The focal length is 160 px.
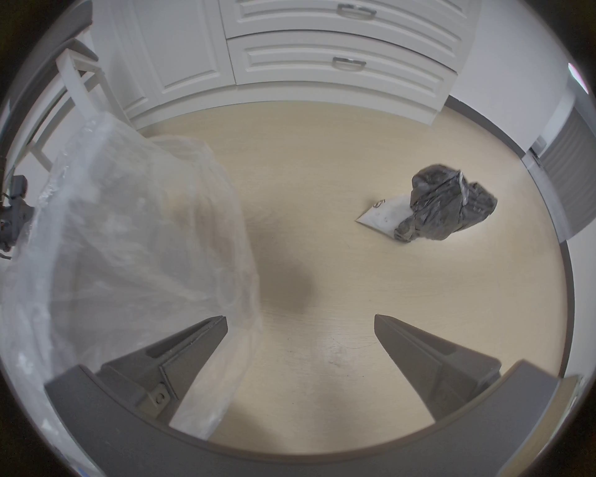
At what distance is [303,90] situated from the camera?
458mm

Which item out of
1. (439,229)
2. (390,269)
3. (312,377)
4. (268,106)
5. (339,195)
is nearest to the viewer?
(439,229)

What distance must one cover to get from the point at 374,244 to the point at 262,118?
511 mm

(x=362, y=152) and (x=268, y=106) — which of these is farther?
(x=268, y=106)

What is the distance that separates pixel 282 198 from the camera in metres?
0.31

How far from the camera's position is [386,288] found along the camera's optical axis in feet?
0.78

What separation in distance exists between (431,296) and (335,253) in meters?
0.20

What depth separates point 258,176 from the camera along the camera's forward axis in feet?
1.09

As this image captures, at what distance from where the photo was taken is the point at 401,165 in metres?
0.35

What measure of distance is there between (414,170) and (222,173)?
1.599ft

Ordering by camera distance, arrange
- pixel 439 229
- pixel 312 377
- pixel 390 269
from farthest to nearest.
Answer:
pixel 390 269, pixel 312 377, pixel 439 229

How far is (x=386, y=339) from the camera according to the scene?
7.7cm

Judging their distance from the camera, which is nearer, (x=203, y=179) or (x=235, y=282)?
(x=235, y=282)

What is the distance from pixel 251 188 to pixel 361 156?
279 millimetres

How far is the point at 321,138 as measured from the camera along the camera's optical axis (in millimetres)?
387

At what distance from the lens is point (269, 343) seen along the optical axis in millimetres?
211

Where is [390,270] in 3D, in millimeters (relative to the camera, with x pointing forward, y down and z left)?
(248, 53, -157)

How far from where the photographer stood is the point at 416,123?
46.3 centimetres

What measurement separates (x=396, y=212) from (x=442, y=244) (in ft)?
0.51

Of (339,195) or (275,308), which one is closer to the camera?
(275,308)

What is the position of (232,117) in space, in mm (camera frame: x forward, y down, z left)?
(462, -432, 235)

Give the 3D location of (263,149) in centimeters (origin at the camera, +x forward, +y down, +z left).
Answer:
(37.1, -22.5, 8.8)

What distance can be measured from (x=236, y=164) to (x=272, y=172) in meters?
0.10
